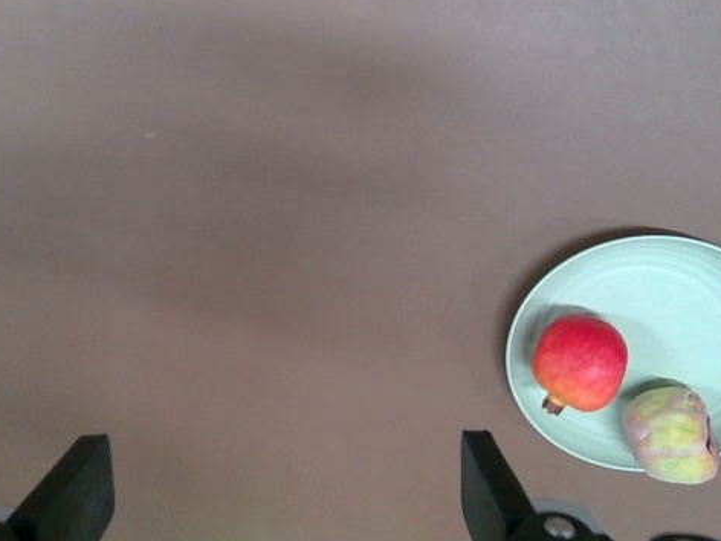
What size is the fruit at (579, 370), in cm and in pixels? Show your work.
True size: about 7.7 cm
Edges: (579, 314), (579, 410)
Apparent size = 410 - 314 = 96 px
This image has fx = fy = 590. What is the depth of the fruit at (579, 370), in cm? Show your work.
Distance = focal length * true size / apparent size = 590 * 7.7 / 96 = 47.3 cm
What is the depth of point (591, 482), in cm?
56.9
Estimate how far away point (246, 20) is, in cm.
50.6
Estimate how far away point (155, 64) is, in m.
0.536
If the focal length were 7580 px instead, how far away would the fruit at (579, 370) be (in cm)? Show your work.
Distance = focal length * true size / apparent size = 7580 * 7.7 / 96 = 608.0 cm
